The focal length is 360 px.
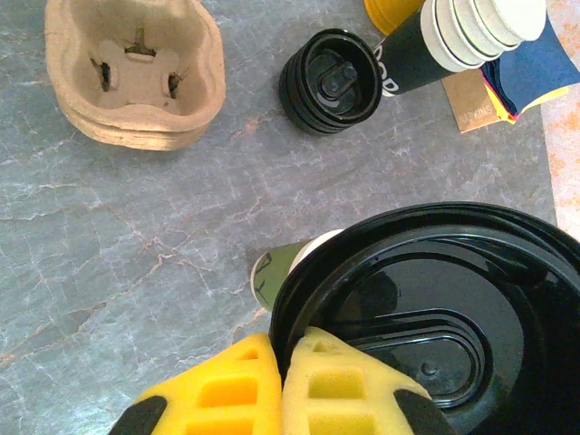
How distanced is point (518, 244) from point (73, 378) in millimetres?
304

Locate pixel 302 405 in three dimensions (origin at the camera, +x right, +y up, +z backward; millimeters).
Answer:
(3, -31, -58)

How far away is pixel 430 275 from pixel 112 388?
27.4 centimetres

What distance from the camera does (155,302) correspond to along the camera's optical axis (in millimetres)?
298

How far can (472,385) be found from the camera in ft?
0.36

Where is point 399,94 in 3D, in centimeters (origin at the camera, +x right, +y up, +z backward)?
(14.0, 15.2, -43.7)

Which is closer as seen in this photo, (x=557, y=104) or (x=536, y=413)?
(x=536, y=413)

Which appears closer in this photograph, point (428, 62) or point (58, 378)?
point (58, 378)

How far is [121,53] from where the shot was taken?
265 mm

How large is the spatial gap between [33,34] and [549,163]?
79.6cm

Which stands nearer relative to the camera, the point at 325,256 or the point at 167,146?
the point at 325,256

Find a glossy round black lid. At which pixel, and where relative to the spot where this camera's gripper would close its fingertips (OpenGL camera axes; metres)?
(434,316), offset (0.044, 0.005, -0.015)

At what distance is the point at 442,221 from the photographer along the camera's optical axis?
8.5 centimetres

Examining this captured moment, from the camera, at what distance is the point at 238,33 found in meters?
0.35

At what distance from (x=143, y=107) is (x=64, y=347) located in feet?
0.62

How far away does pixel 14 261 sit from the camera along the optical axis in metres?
0.26

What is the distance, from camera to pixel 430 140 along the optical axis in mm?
476

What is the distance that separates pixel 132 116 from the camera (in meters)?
0.22
